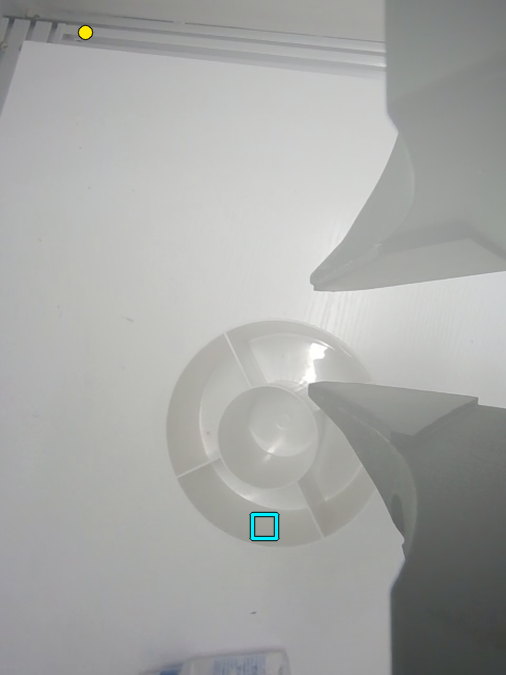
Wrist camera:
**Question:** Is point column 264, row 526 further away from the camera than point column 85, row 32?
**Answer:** No

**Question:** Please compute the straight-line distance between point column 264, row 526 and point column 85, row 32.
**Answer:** I get 53.3 cm.

